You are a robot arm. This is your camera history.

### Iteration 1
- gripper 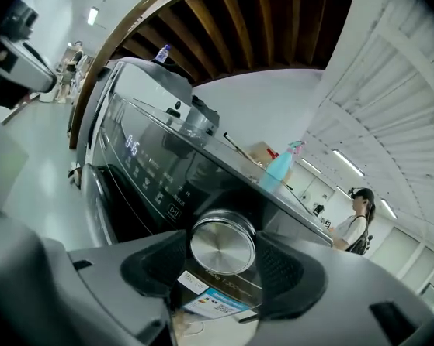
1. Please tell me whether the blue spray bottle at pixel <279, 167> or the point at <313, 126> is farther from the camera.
point at <313, 126>
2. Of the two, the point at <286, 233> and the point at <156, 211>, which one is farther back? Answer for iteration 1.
point at <156, 211>

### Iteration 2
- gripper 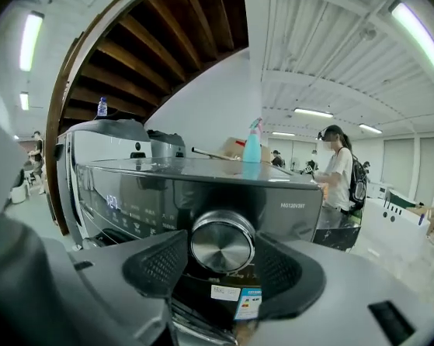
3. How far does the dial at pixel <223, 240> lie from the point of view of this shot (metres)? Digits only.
0.096
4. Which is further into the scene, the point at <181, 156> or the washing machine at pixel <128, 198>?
point at <181, 156>
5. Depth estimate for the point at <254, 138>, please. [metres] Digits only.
0.491
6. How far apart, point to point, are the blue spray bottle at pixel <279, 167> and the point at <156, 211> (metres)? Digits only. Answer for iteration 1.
0.473
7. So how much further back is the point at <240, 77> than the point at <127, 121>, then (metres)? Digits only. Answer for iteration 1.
1.228
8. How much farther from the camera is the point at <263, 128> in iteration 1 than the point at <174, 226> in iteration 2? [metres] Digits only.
1.340
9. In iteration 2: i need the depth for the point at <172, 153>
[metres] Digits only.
1.218
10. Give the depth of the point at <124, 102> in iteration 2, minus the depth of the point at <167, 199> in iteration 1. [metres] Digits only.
1.099
